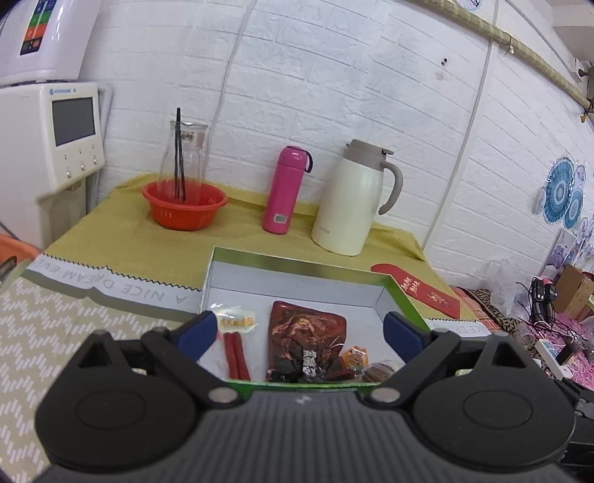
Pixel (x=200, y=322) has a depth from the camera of 11.8 cm.
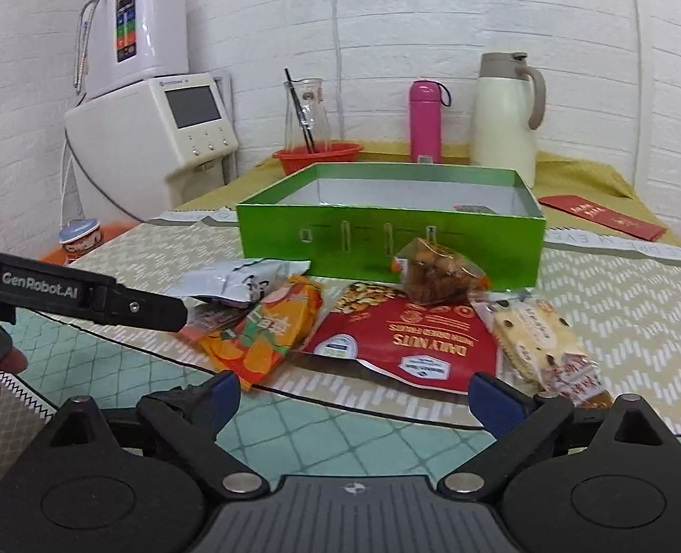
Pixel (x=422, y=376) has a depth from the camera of 21.5 cm.
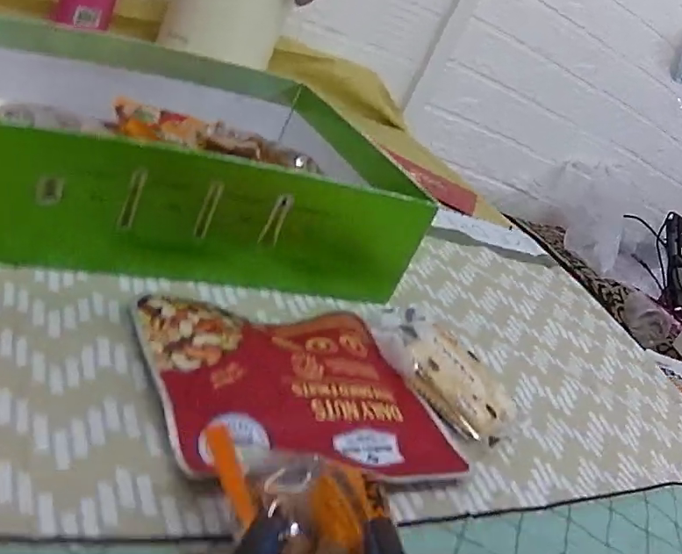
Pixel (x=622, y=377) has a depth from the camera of 45.6 cm.
